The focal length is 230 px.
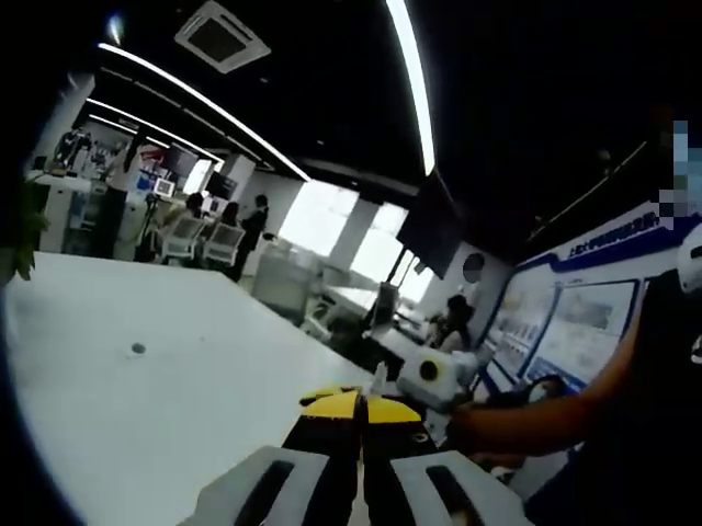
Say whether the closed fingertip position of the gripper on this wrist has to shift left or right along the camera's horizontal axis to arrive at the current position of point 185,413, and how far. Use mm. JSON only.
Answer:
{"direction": "left", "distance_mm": 327}

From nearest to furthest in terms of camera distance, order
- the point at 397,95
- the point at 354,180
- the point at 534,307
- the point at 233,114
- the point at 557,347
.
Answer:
1. the point at 557,347
2. the point at 397,95
3. the point at 534,307
4. the point at 233,114
5. the point at 354,180

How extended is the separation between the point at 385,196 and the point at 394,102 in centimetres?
287.9

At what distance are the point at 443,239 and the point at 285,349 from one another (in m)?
0.904

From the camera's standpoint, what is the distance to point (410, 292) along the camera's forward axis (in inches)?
182.44

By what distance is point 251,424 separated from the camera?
1.211ft

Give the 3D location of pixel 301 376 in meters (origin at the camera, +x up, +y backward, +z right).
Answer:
(-0.272, -0.643, -0.185)

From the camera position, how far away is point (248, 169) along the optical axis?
530.9 centimetres

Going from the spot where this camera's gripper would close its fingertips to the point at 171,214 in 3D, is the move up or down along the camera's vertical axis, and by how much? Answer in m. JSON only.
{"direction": "up", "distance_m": 0.839}

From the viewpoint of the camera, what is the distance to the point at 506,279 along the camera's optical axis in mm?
4036

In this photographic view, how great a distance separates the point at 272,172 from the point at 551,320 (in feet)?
23.264

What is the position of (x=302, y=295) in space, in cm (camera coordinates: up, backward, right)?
(-7.2, -168.6, -45.0)

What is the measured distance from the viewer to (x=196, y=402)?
332 millimetres

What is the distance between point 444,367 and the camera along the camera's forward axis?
0.241m

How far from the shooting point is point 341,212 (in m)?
5.334

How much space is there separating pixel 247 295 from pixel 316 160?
4.376 m

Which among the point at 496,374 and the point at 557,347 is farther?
the point at 496,374

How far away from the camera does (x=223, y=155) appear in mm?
4962

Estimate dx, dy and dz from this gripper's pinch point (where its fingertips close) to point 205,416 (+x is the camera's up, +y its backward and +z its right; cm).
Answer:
(-19.9, -18.9, -29.6)

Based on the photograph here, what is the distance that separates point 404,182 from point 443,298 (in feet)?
7.913

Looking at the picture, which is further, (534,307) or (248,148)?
(248,148)

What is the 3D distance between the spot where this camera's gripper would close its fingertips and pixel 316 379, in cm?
60.7

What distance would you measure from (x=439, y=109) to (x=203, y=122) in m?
4.715

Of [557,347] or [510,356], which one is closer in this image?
[557,347]

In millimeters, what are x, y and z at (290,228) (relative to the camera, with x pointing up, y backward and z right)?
(1448, -5576, -1846)

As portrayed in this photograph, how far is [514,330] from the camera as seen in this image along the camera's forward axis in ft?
8.720

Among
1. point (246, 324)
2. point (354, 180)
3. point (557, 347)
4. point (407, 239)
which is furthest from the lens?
point (354, 180)
